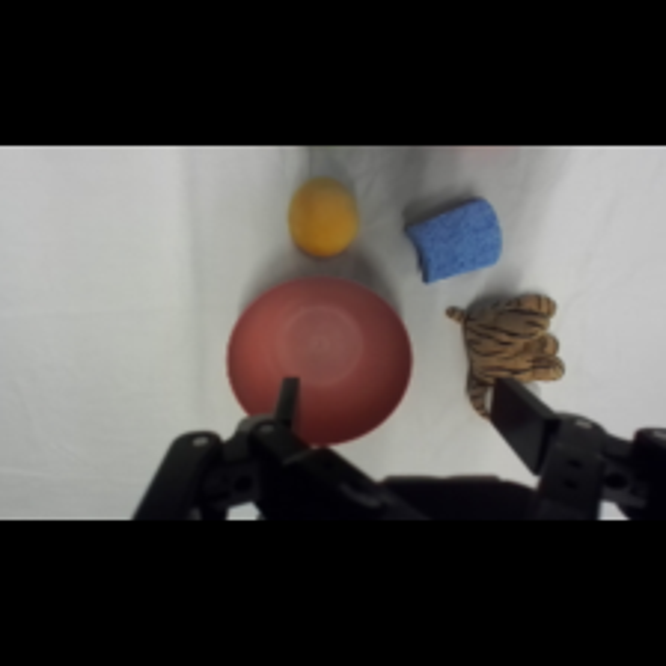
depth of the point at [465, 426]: 43.7 centimetres
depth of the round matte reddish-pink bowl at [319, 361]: 40.0 centimetres
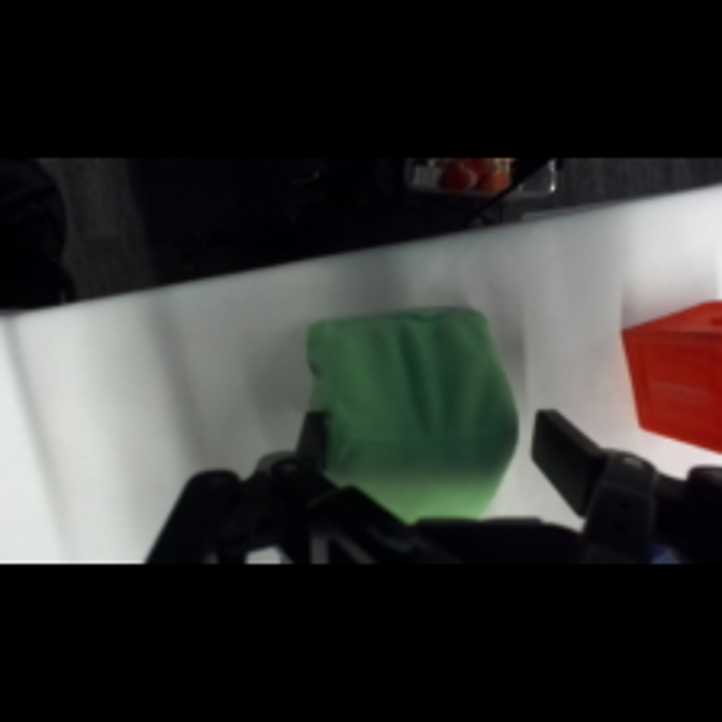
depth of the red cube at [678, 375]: 17.6 centimetres
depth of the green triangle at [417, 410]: 13.9 centimetres
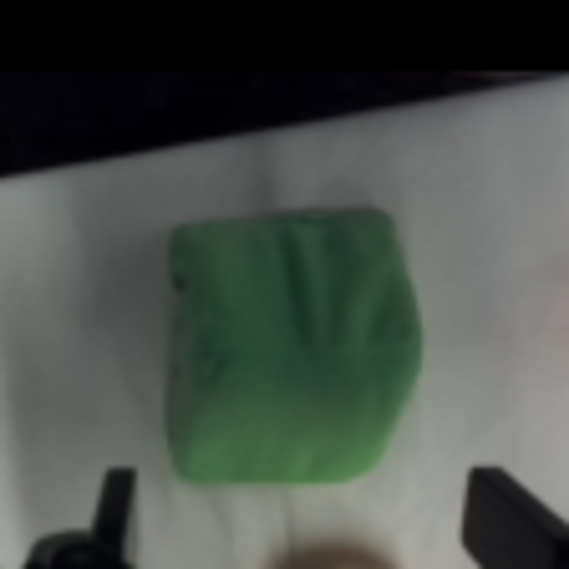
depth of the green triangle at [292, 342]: 19.5 centimetres
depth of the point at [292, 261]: 20.4 centimetres
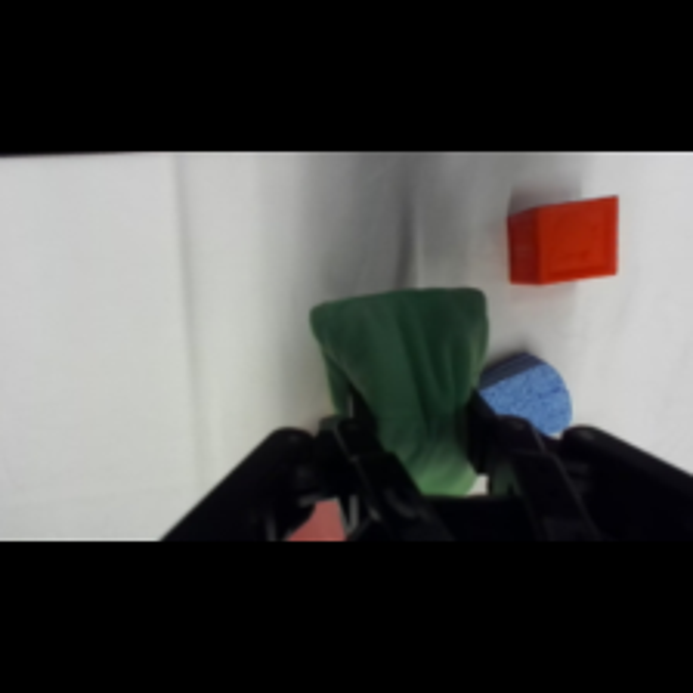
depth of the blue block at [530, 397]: 29.6 centimetres
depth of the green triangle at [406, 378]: 13.9 centimetres
